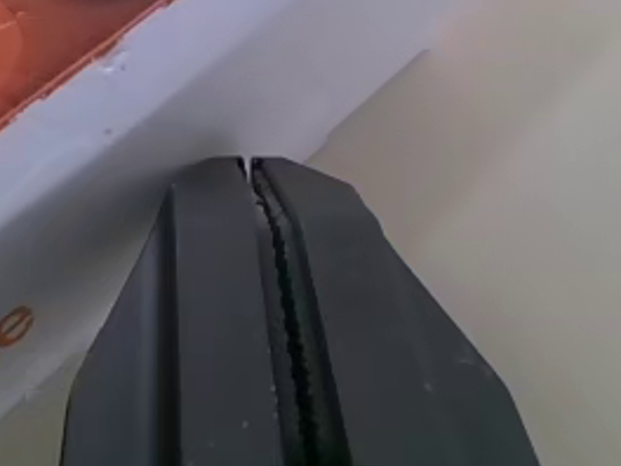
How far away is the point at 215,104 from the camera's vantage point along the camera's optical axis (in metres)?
0.10

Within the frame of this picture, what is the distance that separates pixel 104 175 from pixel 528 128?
0.07m

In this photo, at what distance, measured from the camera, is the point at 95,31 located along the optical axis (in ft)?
0.31

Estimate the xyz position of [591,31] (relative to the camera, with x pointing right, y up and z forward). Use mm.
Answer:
(41, 30, 141)

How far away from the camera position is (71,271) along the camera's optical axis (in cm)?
9.5

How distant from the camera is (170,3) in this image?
9.7cm

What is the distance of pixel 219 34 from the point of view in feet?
0.31

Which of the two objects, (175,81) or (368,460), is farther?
(175,81)

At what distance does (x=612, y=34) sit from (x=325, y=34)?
53mm

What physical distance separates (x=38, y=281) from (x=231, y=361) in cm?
3.5

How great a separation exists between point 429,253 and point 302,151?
21 millimetres

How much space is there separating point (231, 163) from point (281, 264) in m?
0.02

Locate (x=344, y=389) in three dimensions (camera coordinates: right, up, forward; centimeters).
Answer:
(0.2, -1.0, 6.4)

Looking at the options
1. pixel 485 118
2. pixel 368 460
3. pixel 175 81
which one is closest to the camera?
pixel 368 460

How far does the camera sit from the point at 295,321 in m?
0.07

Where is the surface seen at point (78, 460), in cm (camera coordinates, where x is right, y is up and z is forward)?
(-1.5, -1.5, 6.2)

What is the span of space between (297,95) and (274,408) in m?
0.06

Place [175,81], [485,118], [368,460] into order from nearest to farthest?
[368,460]
[175,81]
[485,118]

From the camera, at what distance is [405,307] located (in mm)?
72

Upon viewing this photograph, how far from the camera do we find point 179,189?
0.293 ft

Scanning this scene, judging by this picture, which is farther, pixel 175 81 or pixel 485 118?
pixel 485 118

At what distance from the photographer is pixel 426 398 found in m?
0.07
